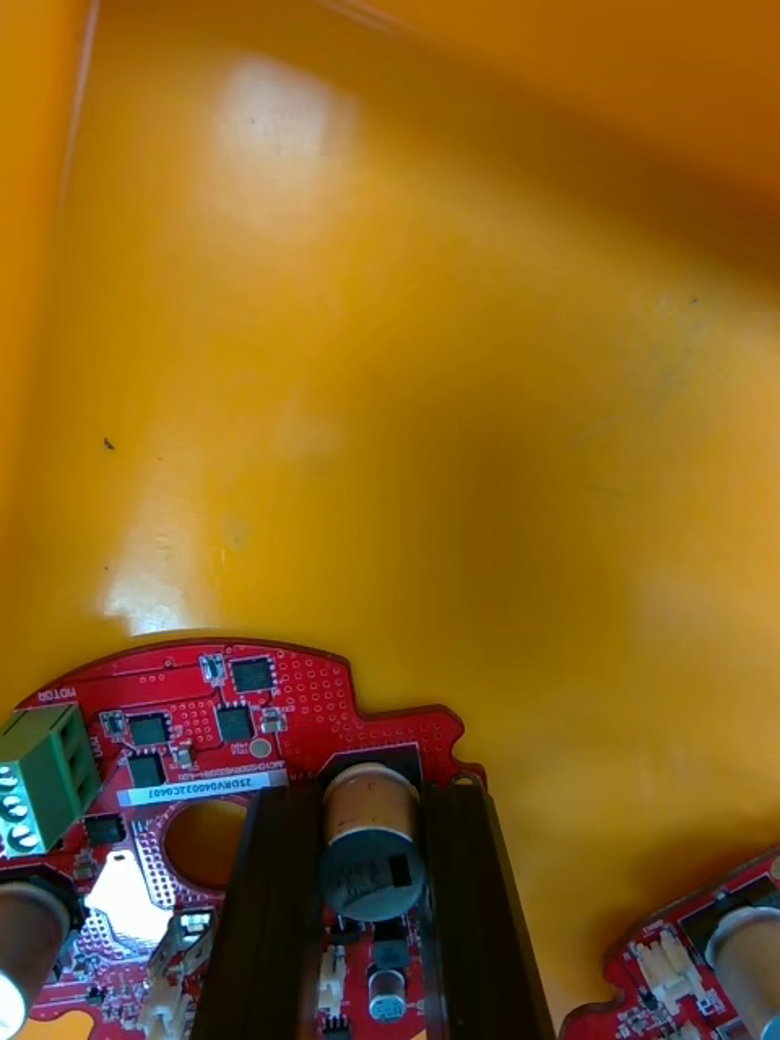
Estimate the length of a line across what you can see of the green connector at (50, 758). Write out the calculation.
Physical span ≈ 2.1 cm
Edge pixels: (50, 706), (50, 852)
Span in the image = 852 − 706 = 146 px
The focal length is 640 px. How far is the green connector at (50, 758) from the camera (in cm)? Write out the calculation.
Distance from the camera = focal length × physical span ÷ span in the image = 640 × 2.1 ÷ 146 = 9.2 cm
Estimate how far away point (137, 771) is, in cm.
10.5
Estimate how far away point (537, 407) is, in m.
0.084
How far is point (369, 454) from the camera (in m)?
0.087
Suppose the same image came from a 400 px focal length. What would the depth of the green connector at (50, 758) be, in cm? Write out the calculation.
Distance from the camera = focal length × physical span ÷ span in the image = 400 × 2.1 ÷ 146 = 5.8 cm
